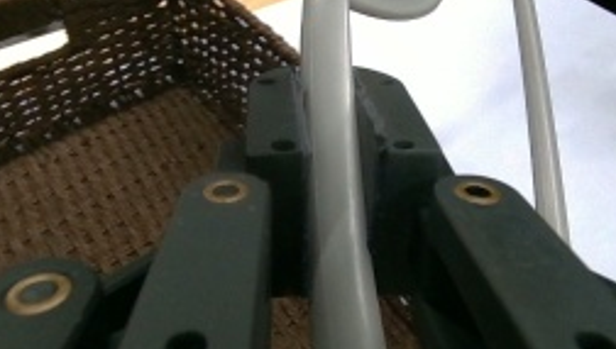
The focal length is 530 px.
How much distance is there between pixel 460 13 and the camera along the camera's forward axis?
2.014ft

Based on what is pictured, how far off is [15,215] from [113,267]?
8.0cm

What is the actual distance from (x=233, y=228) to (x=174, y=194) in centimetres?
32.3

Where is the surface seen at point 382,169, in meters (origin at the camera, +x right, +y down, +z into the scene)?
(0.012, -0.001, 0.089)

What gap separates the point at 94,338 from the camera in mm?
63

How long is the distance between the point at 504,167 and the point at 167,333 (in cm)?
44.0

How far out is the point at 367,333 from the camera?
0.079m

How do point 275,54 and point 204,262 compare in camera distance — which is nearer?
point 204,262

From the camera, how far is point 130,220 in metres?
0.365

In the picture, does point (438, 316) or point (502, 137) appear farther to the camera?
point (502, 137)

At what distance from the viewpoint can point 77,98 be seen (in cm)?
41.1

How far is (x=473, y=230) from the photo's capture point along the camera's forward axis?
2.94 inches

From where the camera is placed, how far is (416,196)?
9.1 cm

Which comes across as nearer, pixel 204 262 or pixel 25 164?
pixel 204 262

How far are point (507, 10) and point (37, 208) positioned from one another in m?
0.549

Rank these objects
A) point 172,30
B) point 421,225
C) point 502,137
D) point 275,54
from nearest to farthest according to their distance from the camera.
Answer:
point 421,225
point 275,54
point 172,30
point 502,137

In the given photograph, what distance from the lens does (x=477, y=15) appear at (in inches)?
24.28

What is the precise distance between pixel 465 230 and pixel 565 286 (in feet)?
0.049

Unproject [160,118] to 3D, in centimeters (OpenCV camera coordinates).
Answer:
(-12.2, -4.6, 43.2)

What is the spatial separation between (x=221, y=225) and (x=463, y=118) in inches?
17.59

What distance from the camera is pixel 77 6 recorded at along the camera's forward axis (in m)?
0.360

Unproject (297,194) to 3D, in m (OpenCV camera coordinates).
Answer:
(-0.002, 0.003, 0.090)

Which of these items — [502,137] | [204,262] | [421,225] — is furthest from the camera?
[502,137]
